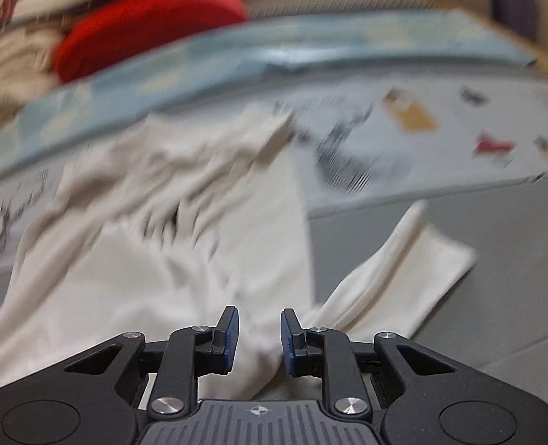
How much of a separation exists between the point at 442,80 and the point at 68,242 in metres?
0.683

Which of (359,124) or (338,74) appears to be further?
(338,74)

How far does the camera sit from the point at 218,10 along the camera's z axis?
66.5 centimetres

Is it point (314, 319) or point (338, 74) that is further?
point (338, 74)

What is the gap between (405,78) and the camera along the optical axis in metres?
0.532

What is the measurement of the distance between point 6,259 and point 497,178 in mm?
769

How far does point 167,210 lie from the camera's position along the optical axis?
0.340m

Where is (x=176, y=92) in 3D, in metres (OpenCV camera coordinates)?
(-0.208, -0.286, 0.619)

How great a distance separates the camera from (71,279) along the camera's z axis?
0.284 m

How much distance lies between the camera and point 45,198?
0.486 meters

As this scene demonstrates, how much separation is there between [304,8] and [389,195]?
1053mm

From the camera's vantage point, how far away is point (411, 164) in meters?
0.370

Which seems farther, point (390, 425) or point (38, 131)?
point (38, 131)

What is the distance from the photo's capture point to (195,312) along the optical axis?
0.238 metres

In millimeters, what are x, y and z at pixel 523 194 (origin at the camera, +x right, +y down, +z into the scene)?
(320, -42, 308)

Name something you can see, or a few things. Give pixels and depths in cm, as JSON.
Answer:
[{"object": "shirt", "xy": [163, 263], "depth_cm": 28.3}]

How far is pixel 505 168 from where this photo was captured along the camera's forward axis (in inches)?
13.38

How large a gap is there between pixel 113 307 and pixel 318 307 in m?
0.185
